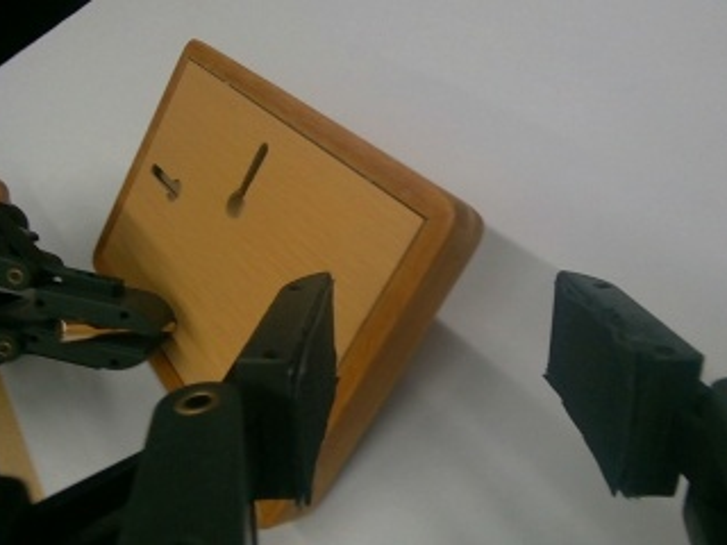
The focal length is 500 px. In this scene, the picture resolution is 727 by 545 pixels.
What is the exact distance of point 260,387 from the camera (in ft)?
0.229

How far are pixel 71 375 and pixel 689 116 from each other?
0.302m

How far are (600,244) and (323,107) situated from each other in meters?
0.172

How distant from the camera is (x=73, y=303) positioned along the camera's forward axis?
0.178 metres

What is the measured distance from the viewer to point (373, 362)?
145 mm

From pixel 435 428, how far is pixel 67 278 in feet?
0.466

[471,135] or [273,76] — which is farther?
[273,76]

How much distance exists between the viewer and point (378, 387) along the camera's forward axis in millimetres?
153

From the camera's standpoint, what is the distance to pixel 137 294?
7.65 inches

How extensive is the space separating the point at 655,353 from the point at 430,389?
119mm

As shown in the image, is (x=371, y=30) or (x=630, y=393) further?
(x=371, y=30)

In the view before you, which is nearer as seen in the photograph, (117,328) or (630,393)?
(630,393)

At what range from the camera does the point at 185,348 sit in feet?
0.660

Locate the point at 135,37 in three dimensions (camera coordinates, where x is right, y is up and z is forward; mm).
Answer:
(-179, 185, 401)

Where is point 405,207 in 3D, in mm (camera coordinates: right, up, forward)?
(13, 19, 143)

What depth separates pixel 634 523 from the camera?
138 millimetres

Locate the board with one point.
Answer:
(271, 239)

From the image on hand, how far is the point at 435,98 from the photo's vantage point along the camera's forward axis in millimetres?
257
